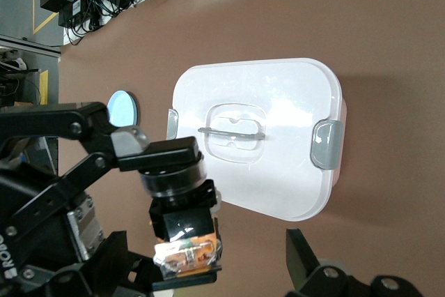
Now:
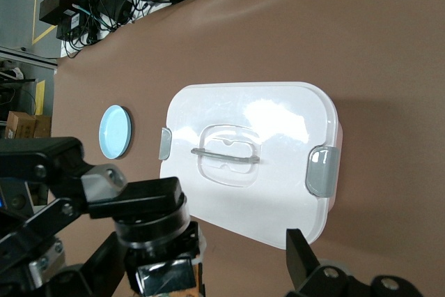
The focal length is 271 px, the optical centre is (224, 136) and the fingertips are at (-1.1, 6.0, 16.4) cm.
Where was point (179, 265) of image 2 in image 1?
[198, 213]
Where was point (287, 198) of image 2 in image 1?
[292, 172]
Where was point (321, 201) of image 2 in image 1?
[325, 174]
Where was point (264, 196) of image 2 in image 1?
[270, 171]
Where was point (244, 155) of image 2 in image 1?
[249, 131]
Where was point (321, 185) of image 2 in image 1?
[325, 158]
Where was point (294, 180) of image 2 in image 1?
[299, 154]
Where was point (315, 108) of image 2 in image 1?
[319, 83]
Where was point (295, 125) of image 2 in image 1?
[300, 101]
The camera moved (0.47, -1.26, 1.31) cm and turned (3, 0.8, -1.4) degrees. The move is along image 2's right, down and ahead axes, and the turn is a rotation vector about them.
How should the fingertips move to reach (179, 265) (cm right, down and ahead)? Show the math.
Same point in image 1: (198, 213)
Lens distortion: small
With the camera's turn undone = (198, 213) rotated by (-3, -0.8, 1.4) degrees = (192, 228)
Disparity in y = 228 - 265 = -37 px
Pixels from centre = 228 - 136 = 92 px
Depth = (focal length · move down - pixels from centre · move ahead) / disparity = (271 · (-1.26) - 92 · 1.31) / (-37) = (-341.46 - 120.52) / (-37) = -461.98 / (-37) = 12.5 cm
Right of the camera = (x - centre x) · depth / focal length = (179 - 224) · 12.5 / 271 = -2.1 cm
Down from the camera = (y - centre y) · depth / focal length = (265 - 136) · 12.5 / 271 = 6.0 cm
From the fingertips = (right, down, depth) - fingertips = (-2.1, 6.0, 12.5) - (-1.1, 6.0, 16.4) = (-1.0, 0.0, -3.9) cm
Between the fingers? maybe
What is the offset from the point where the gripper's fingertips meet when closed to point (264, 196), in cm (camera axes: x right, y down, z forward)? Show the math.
Same point in image 1: (270, 171)
Lens distortion: small
With the camera's turn undone = (270, 171) rotated by (-3, -0.8, 1.4) degrees = (265, 187)
Disparity in y = 187 - 196 = -9 px, too small to triangulate
Estimated depth ≈ 39.5 cm
Right of the camera ≈ 5.8 cm
Down from the camera ≈ 8.9 cm
From the fingertips = (right, down, depth) - fingertips = (5.8, 8.9, 39.5) - (-1.1, 6.0, 16.4) = (6.9, 2.9, 23.1) cm
Between the fingers? no
